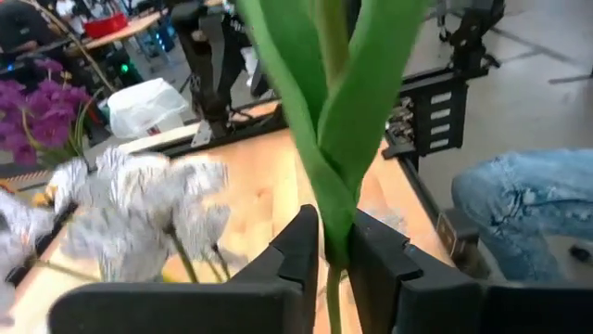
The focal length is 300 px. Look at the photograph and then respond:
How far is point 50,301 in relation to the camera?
0.492 meters

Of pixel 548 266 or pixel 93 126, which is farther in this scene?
pixel 93 126

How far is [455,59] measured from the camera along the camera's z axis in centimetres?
70.3

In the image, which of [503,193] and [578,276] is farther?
[578,276]

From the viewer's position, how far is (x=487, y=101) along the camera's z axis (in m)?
2.097

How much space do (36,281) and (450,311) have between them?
2.392 feet

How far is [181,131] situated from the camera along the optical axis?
88.6 cm

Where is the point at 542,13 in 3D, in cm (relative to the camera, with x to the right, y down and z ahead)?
(245.0, -157.4, 298.8)

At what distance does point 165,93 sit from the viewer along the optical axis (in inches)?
92.41

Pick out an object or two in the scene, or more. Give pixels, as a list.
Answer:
- leaves (319, 83)
- thin stem (331, 297)

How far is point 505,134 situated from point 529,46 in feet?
4.473

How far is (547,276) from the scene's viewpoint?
2.086 feet

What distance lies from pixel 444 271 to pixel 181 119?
8.895 feet

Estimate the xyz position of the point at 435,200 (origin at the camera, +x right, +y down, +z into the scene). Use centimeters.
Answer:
(20.6, 4.6, 44.9)

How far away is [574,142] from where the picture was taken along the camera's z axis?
1591mm

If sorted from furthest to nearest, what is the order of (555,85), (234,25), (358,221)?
1. (555,85)
2. (234,25)
3. (358,221)

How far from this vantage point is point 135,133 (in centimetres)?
238.1

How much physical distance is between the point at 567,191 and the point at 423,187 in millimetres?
315
